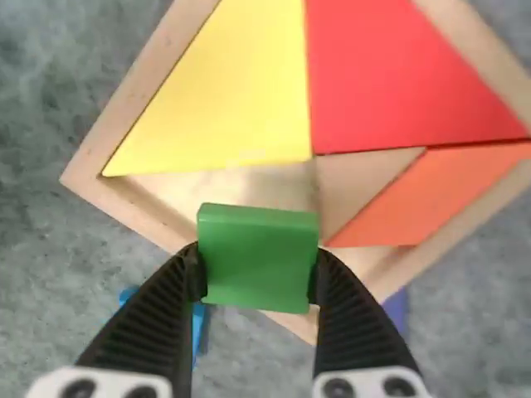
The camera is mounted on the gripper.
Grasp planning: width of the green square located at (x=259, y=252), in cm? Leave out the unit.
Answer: 3.3
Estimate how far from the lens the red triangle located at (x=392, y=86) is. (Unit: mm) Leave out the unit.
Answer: 111
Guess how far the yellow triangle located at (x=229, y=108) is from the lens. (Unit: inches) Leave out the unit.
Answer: 4.6
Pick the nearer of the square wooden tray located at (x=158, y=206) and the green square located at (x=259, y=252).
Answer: green square
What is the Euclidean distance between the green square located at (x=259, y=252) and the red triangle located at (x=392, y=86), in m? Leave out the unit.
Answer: 0.062
